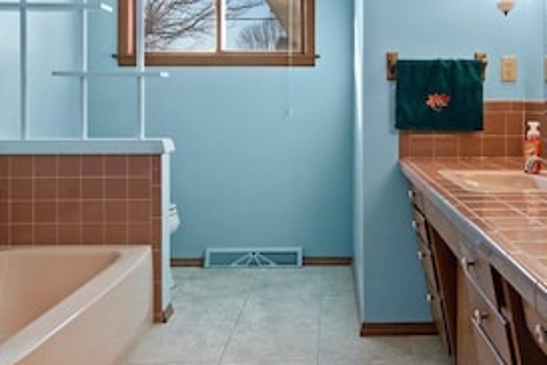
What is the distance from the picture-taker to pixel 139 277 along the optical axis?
319 centimetres

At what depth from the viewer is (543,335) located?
43.9 inches

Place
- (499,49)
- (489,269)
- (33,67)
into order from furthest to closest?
1. (33,67)
2. (499,49)
3. (489,269)

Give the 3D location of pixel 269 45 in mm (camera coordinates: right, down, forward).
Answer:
(-21, -897, 4470)

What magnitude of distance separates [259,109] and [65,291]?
5.61 ft

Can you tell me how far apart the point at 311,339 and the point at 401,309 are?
1.37 ft

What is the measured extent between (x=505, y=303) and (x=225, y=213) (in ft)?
10.8

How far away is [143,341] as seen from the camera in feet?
10.6

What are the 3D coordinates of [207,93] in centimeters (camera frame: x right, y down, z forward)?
(-41, -58, 449)

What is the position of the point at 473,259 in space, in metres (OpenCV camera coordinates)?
(0.47, 0.18, 1.59)

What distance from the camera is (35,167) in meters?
3.37

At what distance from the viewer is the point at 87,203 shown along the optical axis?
3.38m

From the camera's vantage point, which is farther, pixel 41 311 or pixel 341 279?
pixel 341 279

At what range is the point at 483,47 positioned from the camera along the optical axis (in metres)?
2.95

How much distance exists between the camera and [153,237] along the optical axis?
340 cm

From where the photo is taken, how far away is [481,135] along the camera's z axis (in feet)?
9.79

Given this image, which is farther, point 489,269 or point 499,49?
point 499,49

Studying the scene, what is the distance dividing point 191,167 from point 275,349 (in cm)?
179

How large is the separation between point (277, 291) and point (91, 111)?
1717 millimetres

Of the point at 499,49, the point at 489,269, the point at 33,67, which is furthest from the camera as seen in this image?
the point at 33,67

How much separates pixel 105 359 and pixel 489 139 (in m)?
1.78

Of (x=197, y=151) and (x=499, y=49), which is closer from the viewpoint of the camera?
(x=499, y=49)

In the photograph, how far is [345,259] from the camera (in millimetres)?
4498
